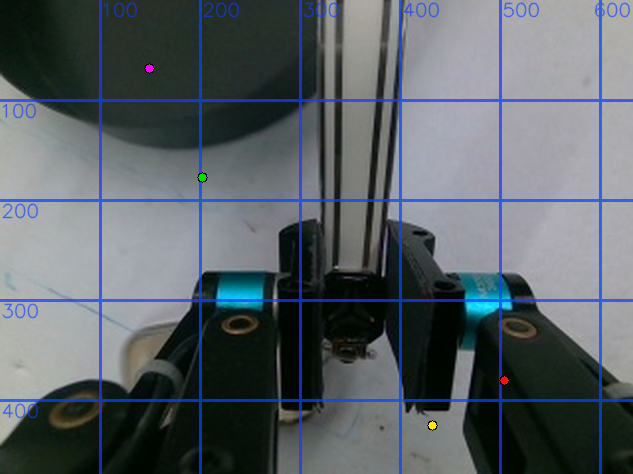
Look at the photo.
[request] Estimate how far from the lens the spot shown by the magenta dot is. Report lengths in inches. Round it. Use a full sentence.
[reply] The camera sees the spot shown by the magenta dot at a depth of 6 in.
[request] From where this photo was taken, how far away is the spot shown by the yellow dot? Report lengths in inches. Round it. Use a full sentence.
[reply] The spot shown by the yellow dot has a depth from the camera of 6 in.
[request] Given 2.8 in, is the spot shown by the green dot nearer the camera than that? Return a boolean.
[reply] False
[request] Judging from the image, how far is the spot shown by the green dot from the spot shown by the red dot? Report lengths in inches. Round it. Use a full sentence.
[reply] The segment joining the spot shown by the green dot and the spot shown by the red dot has a length of 5 in.
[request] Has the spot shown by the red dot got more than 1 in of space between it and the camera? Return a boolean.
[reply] True
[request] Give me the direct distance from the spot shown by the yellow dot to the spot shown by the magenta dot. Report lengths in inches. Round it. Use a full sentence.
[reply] The spot shown by the yellow dot and the spot shown by the magenta dot sit about 7 in from each other.
